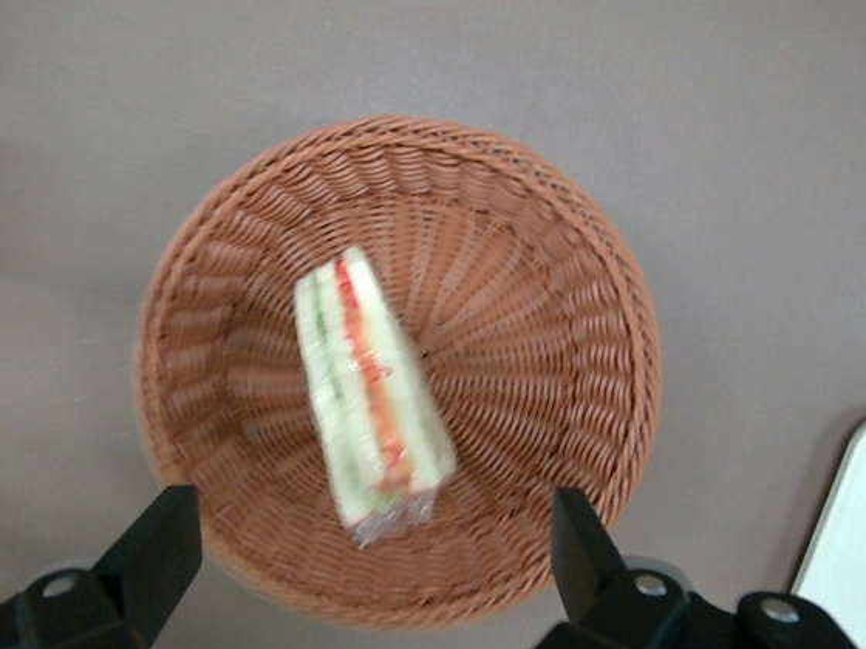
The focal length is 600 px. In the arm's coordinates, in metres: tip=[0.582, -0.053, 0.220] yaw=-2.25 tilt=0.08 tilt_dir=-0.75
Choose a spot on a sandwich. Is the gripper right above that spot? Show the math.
Sandwich: at (367, 393)
Going straight down, the gripper lands at: (396, 390)
Error right in the image ≈ -0.014 m
Error up in the image ≈ -0.001 m
Image right, in the arm's axes = (cos(yaw), sin(yaw)) = (cos(-2.25), sin(-2.25)) = (-0.628, -0.778)
Image up, in the arm's axes = (-sin(yaw), cos(yaw)) = (0.778, -0.628)
Move = error right · image right + error up · image up = -0.014 · (-0.628, -0.778) + (-0.001) · (0.778, -0.628) = (0.008, 0.012) m
Goal = tip + move = (0.582, -0.053) + (0.008, 0.012) = (0.590, -0.041) m
Length of the move = √(0.008² + 0.012²) = 0.014 m
Lined up (within 0.02 m)? 0.014 < 0.02, so yes
